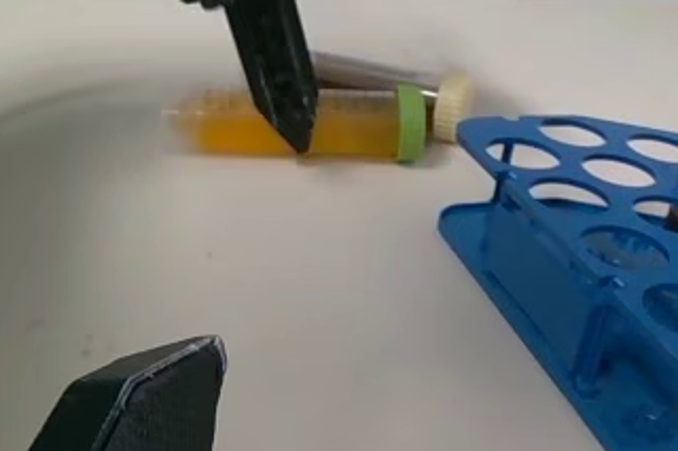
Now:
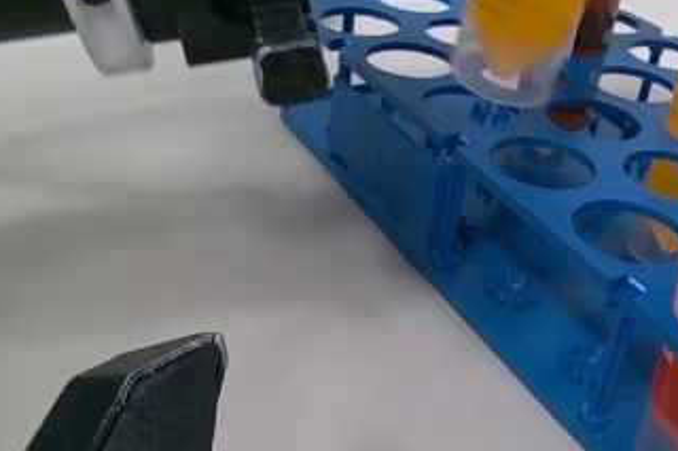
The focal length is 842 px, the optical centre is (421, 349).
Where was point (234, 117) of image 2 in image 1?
[394, 223]
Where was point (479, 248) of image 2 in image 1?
[619, 377]
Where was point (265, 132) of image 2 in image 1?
[422, 242]
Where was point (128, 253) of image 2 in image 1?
[299, 348]
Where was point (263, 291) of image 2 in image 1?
[417, 396]
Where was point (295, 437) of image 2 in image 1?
out of view
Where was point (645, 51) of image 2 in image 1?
out of view
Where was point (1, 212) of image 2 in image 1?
[191, 299]
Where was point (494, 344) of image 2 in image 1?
out of view
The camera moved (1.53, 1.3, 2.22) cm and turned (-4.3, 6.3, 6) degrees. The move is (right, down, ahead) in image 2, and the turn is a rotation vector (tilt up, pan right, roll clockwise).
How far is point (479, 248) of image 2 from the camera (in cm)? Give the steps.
In image 1: (619, 377)
Lens distortion: small
Without the rotation = (619, 377) rotated by (4.3, -6.3, -6) degrees = (522, 298)
Shift in y = 298 - 248 = 50 px
Pixels from centre = 298 - 349 = -51 px
Depth = (focal length * move down - pixels from centre * move ahead) / shift = (842 * 1.3 - (-51) * 2.22) / 50 = (1094.6 - (-113.22)) / 50 = 1207.82 / 50 = 24.2 cm
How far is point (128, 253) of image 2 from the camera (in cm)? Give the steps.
In image 1: (299, 348)
Lens distortion: small
Without the rotation = (299, 348) rotated by (4.3, -6.3, -6) degrees = (199, 302)
Shift in x = 199 - 128 = 71 px
Pixels from centre = 199 - 421 = -222 px
Depth = (focal length * move right - pixels from centre * move ahead) / shift = (842 * 1.53 - (-222) * 2.22) / 71 = (1288.26 - (-492.84)) / 71 = 1781.1 / 71 = 25.1 cm
